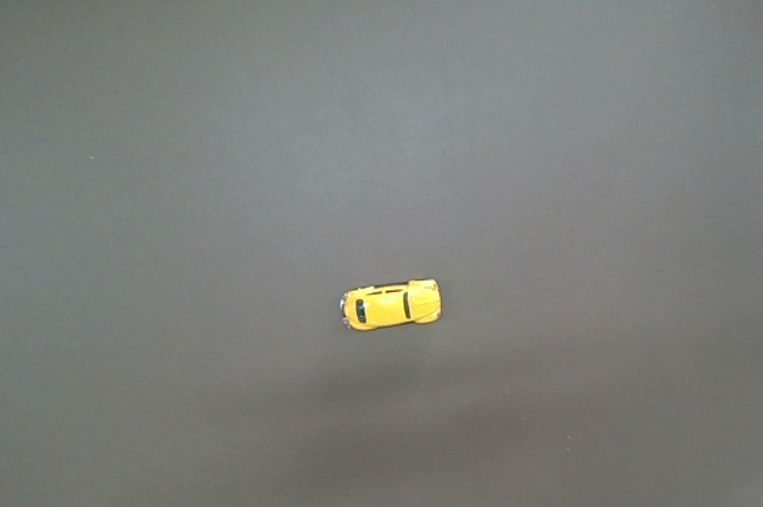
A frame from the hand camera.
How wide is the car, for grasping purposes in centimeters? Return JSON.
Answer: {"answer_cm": 4.4}
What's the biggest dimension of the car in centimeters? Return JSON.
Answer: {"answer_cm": 10.7}
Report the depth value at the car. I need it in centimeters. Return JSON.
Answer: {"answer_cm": 59.6}
